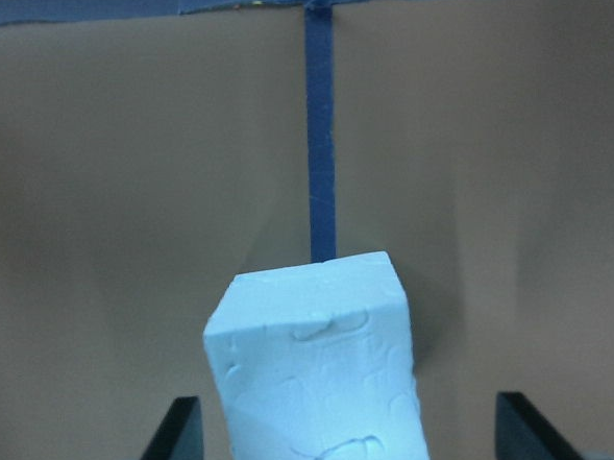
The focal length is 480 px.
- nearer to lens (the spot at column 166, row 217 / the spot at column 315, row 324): the spot at column 315, row 324
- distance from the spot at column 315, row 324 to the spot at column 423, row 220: 7 cm
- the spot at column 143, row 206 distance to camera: 19 cm
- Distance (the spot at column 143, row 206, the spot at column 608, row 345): 19 cm
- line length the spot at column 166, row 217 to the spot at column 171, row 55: 6 cm
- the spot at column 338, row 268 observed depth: 17 cm
